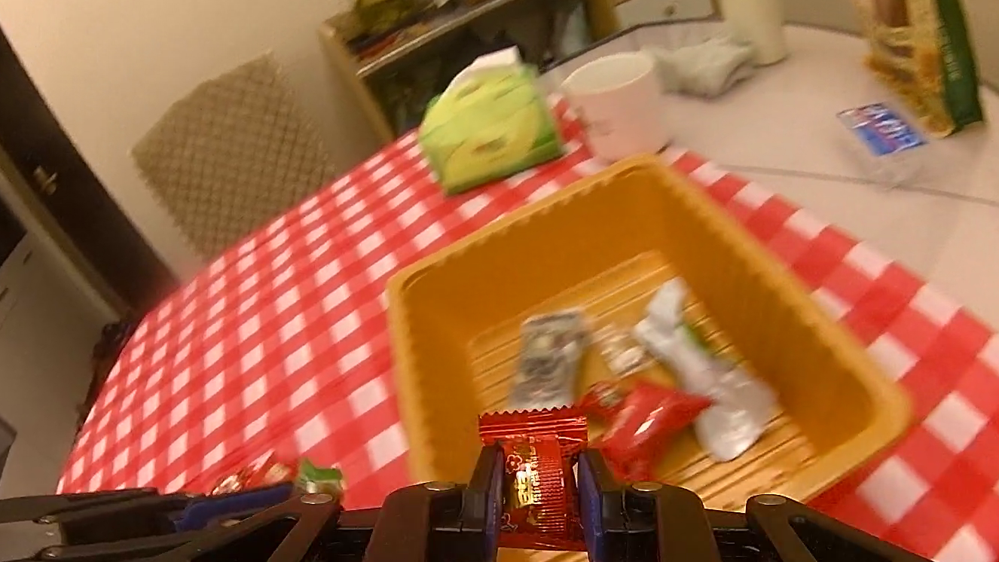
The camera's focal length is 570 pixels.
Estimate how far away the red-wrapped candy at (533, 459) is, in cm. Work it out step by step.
Physical size: about 3.5 cm
Edges: (533, 411), (533, 548)
Size in the image = 548 - 411 = 137 px
Distance from the camera = focal length * physical size / size in the image = 570 * 3.5 / 137 = 14.6 cm
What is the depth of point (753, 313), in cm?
29.4
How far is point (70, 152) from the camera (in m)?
2.165
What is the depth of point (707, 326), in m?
0.347
